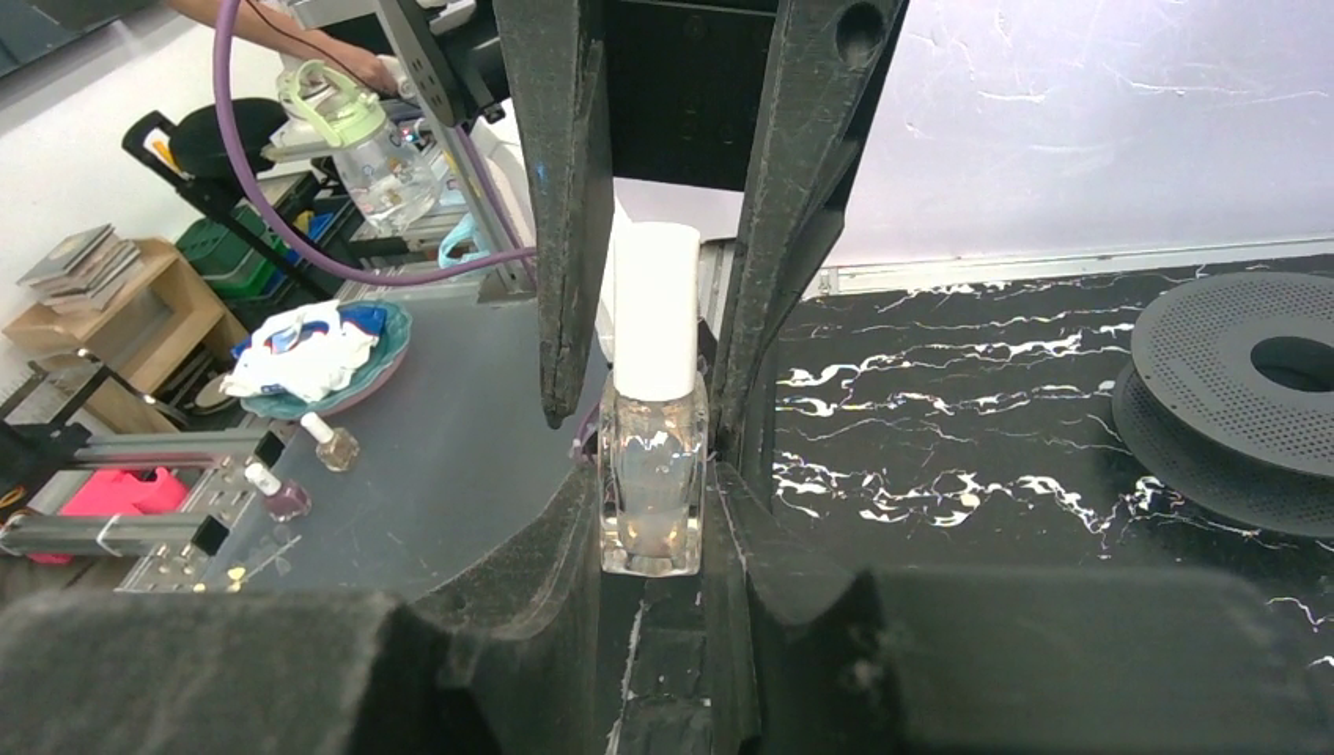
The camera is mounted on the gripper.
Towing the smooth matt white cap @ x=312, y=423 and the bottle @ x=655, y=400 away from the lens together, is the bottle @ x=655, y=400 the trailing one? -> yes
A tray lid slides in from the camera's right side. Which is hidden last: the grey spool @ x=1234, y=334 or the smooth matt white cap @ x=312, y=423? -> the smooth matt white cap
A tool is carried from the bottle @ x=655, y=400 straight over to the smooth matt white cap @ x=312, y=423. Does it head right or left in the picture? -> left
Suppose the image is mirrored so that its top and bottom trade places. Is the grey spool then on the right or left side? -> right
